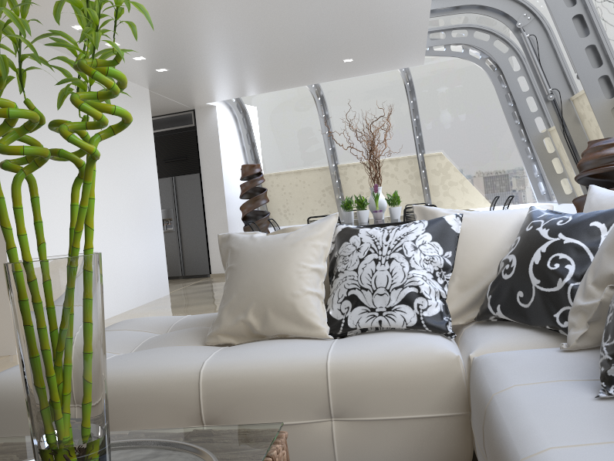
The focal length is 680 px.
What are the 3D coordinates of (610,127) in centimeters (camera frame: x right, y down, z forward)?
(270, -91, 608)

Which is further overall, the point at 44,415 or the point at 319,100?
the point at 319,100

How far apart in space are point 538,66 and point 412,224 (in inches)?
214

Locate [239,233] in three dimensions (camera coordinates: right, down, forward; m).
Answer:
(-0.31, 0.01, 3.13)

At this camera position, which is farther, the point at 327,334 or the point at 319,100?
the point at 319,100

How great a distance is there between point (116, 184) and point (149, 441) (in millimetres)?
6799

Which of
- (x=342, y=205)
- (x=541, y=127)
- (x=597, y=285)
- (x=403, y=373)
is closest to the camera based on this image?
(x=597, y=285)

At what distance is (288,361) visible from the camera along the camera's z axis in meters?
2.43

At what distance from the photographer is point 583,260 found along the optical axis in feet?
7.61

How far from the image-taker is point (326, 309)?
2803mm

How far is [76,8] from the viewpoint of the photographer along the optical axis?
1689 mm

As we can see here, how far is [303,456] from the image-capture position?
2376 mm

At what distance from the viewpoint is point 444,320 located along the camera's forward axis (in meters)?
2.57

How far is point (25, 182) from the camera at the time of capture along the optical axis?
627cm

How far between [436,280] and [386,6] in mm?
4676

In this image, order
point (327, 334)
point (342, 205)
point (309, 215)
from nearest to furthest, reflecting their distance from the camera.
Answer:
point (327, 334) < point (342, 205) < point (309, 215)

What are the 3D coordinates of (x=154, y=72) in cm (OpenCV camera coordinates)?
(-192, -199, 858)

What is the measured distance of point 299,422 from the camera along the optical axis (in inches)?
93.2

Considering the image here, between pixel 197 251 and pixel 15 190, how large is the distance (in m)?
10.6

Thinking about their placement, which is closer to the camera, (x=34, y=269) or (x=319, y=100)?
(x=34, y=269)

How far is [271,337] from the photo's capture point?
110 inches

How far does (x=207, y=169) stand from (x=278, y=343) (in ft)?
30.5

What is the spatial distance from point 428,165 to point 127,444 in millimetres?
10124
